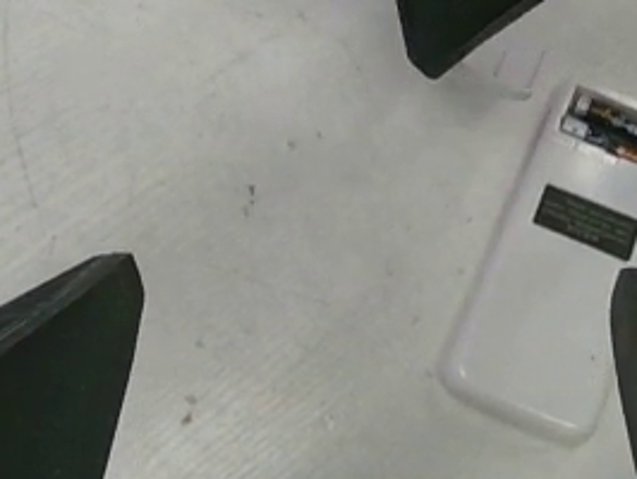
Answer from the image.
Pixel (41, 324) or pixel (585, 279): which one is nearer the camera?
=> Pixel (41, 324)
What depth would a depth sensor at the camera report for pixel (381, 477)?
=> Approximately 0.319 m
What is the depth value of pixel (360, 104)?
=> Approximately 0.365 m
